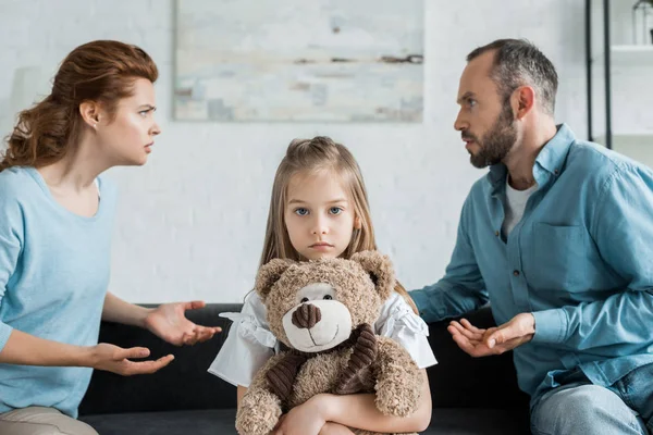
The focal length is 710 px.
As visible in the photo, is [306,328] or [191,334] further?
[191,334]

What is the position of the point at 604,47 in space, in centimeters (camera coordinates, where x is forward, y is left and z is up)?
(319, -125, 76)

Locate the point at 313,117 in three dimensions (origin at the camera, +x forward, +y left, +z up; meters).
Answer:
(3.36, 0.06, 0.47)

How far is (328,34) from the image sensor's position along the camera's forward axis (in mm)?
3344

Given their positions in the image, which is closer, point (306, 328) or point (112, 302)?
point (306, 328)

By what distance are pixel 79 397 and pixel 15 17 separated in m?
2.22

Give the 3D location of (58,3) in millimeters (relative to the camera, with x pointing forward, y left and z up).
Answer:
(3326, 1253, 999)

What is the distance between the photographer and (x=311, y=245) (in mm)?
1504

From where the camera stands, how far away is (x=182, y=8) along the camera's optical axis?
3.32 meters

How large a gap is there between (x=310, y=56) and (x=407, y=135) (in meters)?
0.59

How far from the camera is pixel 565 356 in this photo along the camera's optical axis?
5.81ft

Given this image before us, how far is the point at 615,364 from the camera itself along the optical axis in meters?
1.70

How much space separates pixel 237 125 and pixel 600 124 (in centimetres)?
171

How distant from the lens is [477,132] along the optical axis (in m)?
2.02

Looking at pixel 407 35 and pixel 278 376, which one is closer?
pixel 278 376

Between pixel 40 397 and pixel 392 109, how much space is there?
2144mm

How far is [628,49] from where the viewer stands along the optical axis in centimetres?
316

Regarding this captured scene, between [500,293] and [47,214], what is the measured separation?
46.6 inches

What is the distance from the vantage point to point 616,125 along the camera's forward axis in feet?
11.2

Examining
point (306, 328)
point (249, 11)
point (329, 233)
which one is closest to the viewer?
point (306, 328)

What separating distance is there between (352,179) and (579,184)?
0.62m

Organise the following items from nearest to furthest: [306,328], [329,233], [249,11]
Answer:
[306,328]
[329,233]
[249,11]

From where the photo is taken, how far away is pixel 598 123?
336 cm
